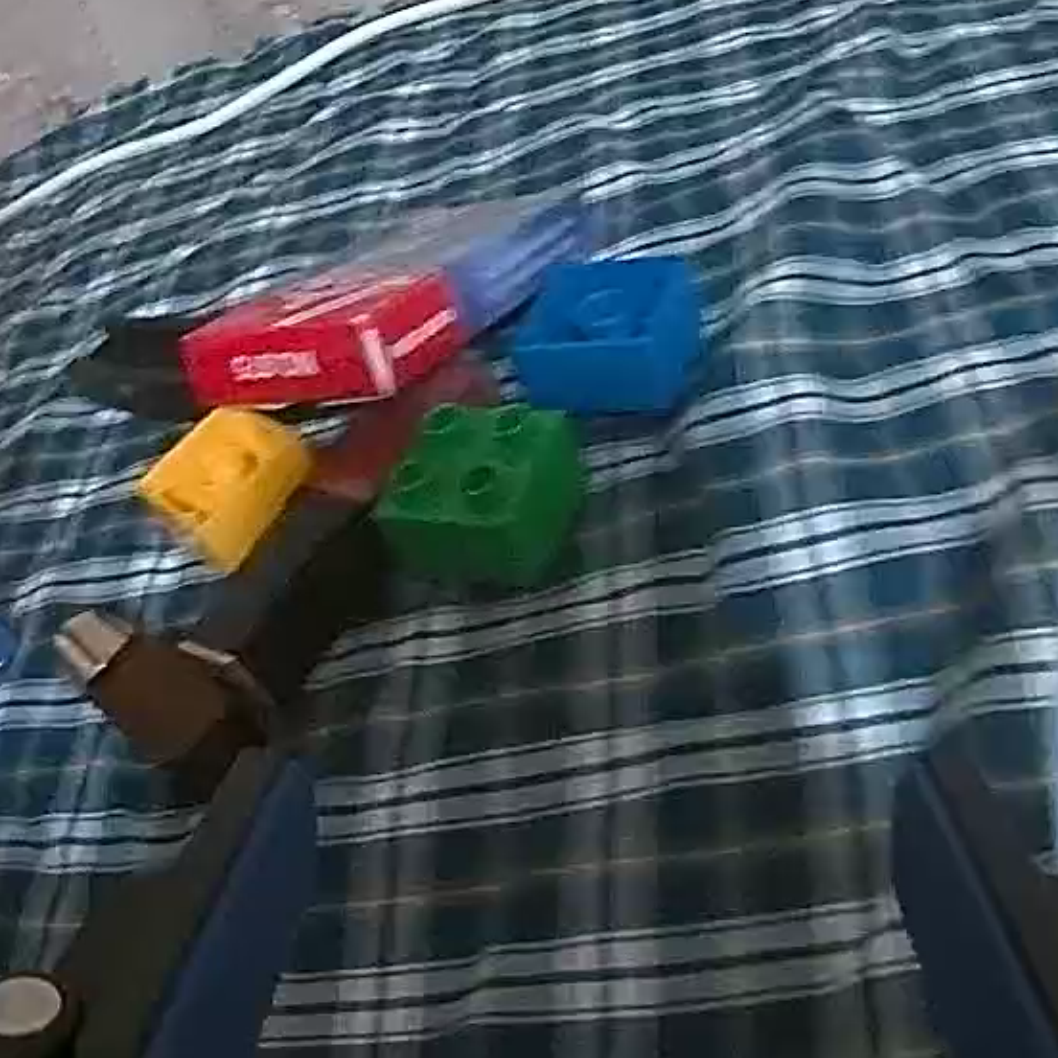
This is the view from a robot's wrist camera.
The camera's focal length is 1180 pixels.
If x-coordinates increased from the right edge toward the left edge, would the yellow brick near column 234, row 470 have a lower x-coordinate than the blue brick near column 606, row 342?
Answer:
no
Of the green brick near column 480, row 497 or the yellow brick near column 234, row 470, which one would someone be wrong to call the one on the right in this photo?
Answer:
the yellow brick
